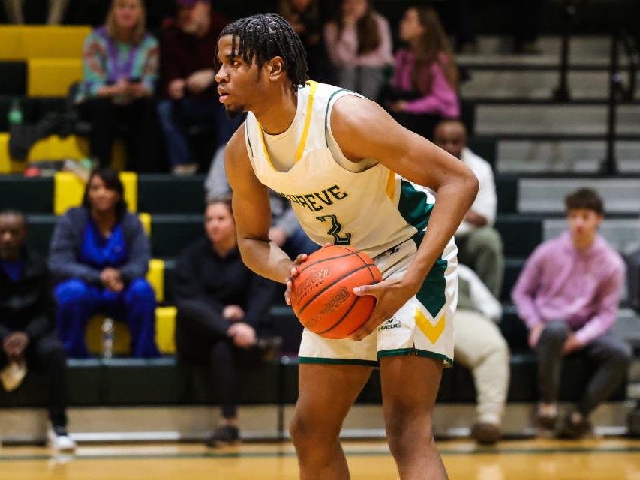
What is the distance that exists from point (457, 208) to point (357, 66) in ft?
26.5

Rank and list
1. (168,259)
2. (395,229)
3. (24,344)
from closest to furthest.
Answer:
(395,229) → (24,344) → (168,259)

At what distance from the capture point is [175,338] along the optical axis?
10.8 meters

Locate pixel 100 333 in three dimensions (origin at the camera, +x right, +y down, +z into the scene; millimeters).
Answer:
(-1205, 512, 11157)

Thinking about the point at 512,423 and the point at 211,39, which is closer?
the point at 512,423

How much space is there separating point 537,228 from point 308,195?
7135 millimetres

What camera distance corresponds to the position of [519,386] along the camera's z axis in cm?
1104

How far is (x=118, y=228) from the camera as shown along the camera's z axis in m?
11.1

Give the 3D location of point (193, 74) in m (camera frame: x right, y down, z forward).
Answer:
(-0.79, -1.04, 12.80)

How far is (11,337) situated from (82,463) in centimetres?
88

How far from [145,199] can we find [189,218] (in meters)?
0.43

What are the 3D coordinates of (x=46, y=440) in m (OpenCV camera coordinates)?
(-1.40, 1.03, 10.44)

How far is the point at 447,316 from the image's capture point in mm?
5772

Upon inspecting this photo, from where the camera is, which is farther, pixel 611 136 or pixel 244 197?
pixel 611 136

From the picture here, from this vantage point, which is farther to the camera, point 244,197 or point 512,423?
point 512,423

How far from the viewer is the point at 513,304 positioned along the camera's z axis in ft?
39.6

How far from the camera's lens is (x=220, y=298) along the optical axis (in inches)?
429

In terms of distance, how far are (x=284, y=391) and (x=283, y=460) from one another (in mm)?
945

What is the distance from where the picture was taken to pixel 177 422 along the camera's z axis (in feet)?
35.1

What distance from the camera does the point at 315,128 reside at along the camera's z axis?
5572mm

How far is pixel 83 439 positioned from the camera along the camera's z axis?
10.5 m

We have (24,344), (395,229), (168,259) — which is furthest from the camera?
(168,259)

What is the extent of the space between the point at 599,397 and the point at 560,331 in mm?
411
